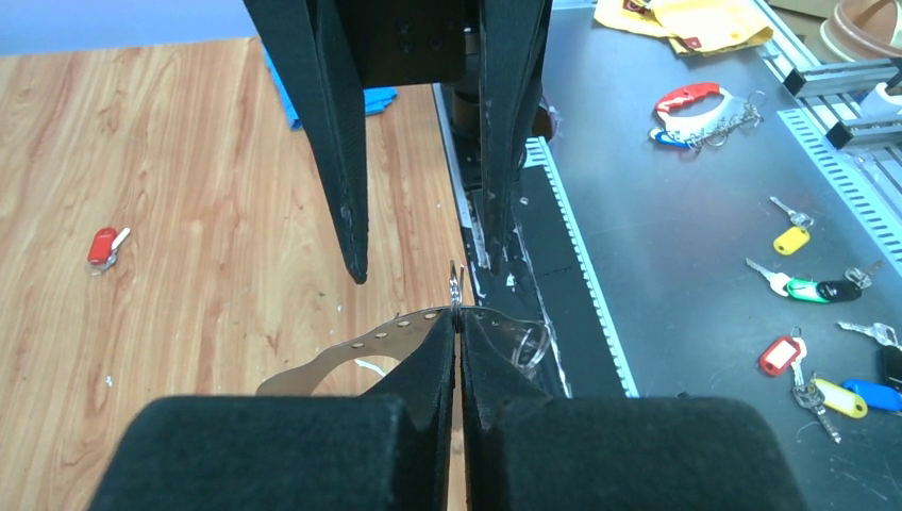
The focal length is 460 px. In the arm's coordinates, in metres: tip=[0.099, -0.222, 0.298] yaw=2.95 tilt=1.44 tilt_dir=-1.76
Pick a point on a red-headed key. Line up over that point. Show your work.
Red-headed key: at (774, 361)
Where the gripper would land: (461, 462)
Offset right in the image ≈ 0.304 m
Offset up in the image ≈ 0.094 m
Image right, in the arm's axes = (cos(yaw), sin(yaw)) = (cos(2.95), sin(2.95)) = (-0.982, 0.190)
Image up, in the arm's axes = (-sin(yaw), cos(yaw)) = (-0.190, -0.982)
Move = offset right * image right + offset up * image up = 0.304 * (-0.982, 0.190) + 0.094 * (-0.190, -0.982) = (-0.316, -0.035) m
New position = tip + move = (0.099, -0.222) + (-0.316, -0.035) = (-0.217, -0.257) m
Distance to move = sqrt((-0.316)^2 + (-0.035)^2) = 0.318 m
Lined up before the move (within 0.02 m)? 0.318 >= 0.02, so no
